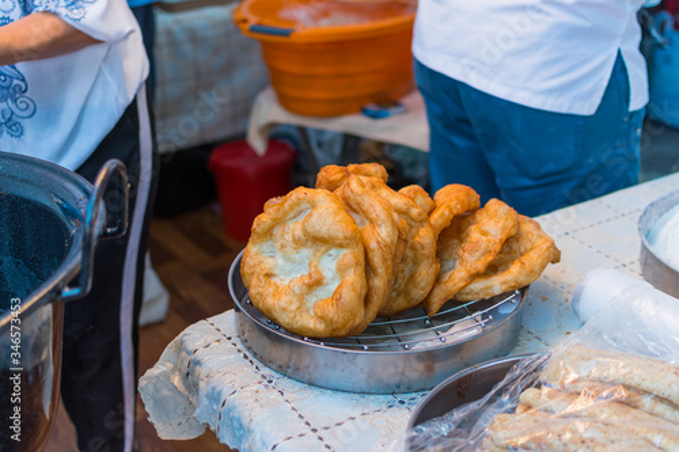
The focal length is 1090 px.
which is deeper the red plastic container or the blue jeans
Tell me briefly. Farther: the red plastic container
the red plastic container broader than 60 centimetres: no
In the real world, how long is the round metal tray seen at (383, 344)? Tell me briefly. Around 28.7 centimetres, longest side.
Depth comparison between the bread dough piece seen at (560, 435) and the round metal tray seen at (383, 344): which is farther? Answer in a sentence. The round metal tray is the more distant one.
